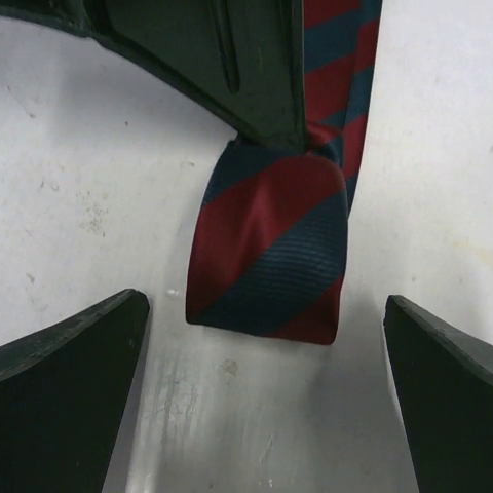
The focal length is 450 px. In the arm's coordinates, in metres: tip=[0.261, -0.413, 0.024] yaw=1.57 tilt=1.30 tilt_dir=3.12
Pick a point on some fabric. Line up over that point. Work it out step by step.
Fabric: at (269, 240)
Spot straight below the gripper: (262, 302)
Error right in the image ≈ 0.000 m
Error up in the image ≈ 0.009 m
Image right, in the arm's axes = (cos(yaw), sin(yaw)) = (cos(1.57), sin(1.57)) = (0.001, 1.000)
Image up, in the arm's axes = (-sin(yaw), cos(yaw)) = (-1.000, 0.001)
Move = error right × image right + error up × image up = 0.000 × (0.001, 1.000) + 0.009 × (-1.000, 0.001) = (-0.009, 0.000) m
New position = tip + move = (0.261, -0.413) + (-0.009, 0.000) = (0.252, -0.413) m
Length of the move = √((-0.009)² + 0.000²) = 0.009 m
Lined up before moving (within 0.02 m)? 0.009 < 0.02, so yes
